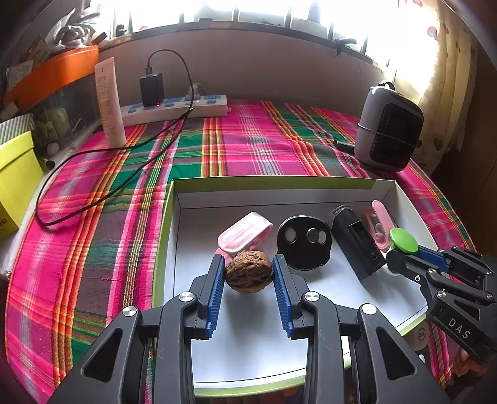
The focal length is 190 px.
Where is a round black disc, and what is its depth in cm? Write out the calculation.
Location: (304, 242)
Opposite edges: (304, 215), (304, 270)
Size in the image = 270 − 215 = 55 px
True size ≈ 4.1 cm
Distance from the camera = focal length × true size / size in the image = 190 × 4.1 / 55 = 14.2 cm
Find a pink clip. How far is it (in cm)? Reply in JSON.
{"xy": [245, 233], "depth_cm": 12.9}
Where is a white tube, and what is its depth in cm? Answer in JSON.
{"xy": [110, 103], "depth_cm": 18.9}
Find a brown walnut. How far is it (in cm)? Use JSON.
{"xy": [249, 271], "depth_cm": 10.7}
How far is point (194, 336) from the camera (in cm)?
6.4
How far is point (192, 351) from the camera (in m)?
0.093
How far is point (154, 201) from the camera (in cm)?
17.3
